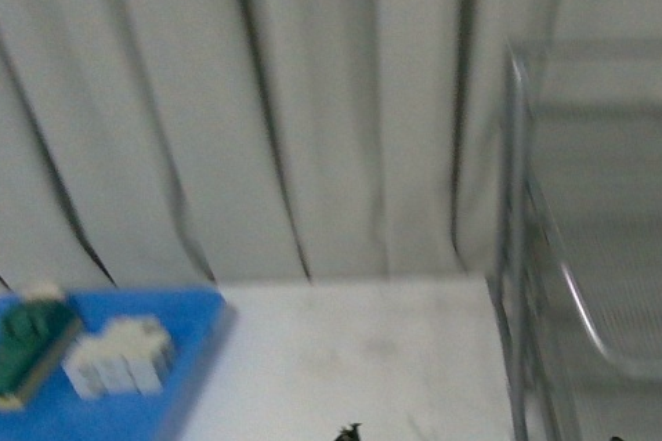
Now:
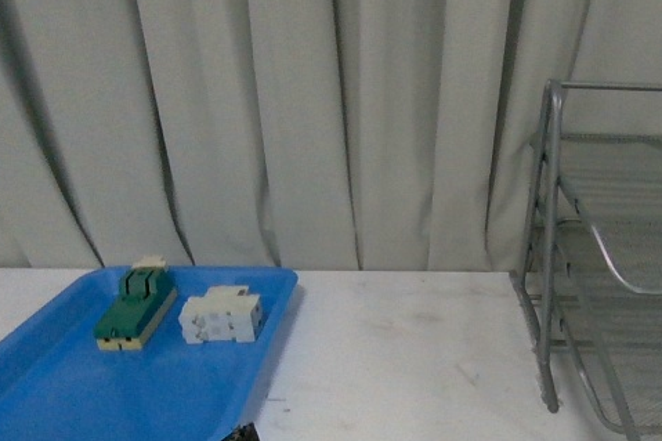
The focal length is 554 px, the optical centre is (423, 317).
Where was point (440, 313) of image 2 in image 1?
[396, 340]
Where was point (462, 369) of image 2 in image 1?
[415, 425]
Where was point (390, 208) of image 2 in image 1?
[334, 209]
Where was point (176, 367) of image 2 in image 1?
[60, 432]
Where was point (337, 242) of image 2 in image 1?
[275, 252]
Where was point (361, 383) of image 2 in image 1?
out of view
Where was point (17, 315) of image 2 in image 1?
out of view
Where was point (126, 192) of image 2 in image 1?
[11, 204]
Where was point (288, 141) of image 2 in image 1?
[195, 135]
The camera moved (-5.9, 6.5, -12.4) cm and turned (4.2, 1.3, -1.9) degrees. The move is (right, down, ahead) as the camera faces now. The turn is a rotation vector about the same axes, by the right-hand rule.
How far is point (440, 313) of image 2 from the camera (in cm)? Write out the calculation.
Match in image 1: (396, 340)
Lens distortion: small
With the camera's turn undone = (396, 340) rotated by (-4.2, -1.3, 1.9) degrees = (382, 380)
Parallax in y = 380 - 313 = 67 px
Pixels from centre = 380 - 317 = 63 px
Depth = (focal length * move down - pixels from centre * move ahead) / parallax = (554 * 6.5 - 63 * (-12.4)) / 67 = (3601 - (-781.2)) / 67 = 4382.2 / 67 = 65.4 cm
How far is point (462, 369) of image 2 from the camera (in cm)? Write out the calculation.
Match in image 1: (415, 425)
Lens distortion: small
With the camera's turn undone = (415, 425) rotated by (-4.2, -1.3, 1.9) degrees = (398, 467)
Parallax in y = 467 - 369 = 98 px
Pixels from centre = 467 - 317 = 150 px
Depth = (focal length * move down - pixels from centre * move ahead) / parallax = (554 * 6.5 - 150 * (-12.4)) / 98 = (3601 - (-1860)) / 98 = 5461 / 98 = 55.7 cm
